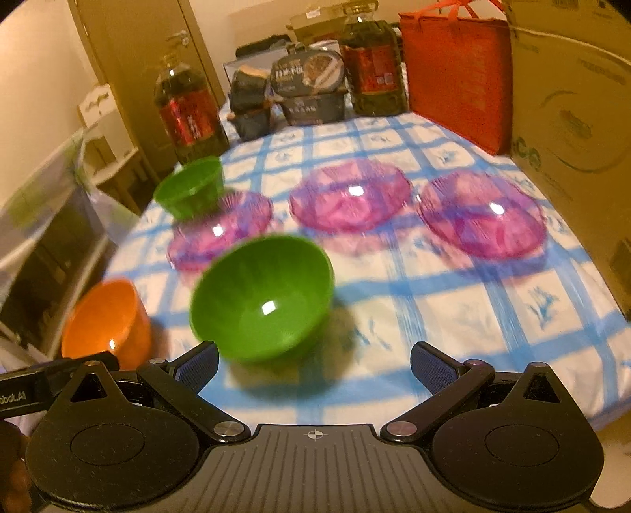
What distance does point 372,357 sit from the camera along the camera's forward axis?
28.5 centimetres

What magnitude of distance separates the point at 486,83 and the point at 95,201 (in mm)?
1205

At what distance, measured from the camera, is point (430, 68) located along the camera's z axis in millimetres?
518

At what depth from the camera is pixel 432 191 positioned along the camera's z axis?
38.8 cm

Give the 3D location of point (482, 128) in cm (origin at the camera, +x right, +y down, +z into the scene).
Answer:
(34.5, -29.6, 47.7)

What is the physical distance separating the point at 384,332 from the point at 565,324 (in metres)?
0.218

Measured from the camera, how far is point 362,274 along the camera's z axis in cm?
35.8

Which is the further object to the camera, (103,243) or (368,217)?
(103,243)

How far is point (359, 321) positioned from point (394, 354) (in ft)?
0.186

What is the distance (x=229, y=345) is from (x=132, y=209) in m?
1.619

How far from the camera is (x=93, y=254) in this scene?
35.07 inches

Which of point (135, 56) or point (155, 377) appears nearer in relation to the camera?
point (155, 377)

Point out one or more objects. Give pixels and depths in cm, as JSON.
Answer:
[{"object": "plates", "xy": [221, 231], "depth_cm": 49.4}, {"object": "large green bowl", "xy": [262, 298], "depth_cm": 34.7}]

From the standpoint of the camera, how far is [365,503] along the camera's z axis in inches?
1.47

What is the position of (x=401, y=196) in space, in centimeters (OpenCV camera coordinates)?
(12.5, -11.0, 39.9)

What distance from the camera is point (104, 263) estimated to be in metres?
0.943

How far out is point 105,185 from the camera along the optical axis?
1.346m
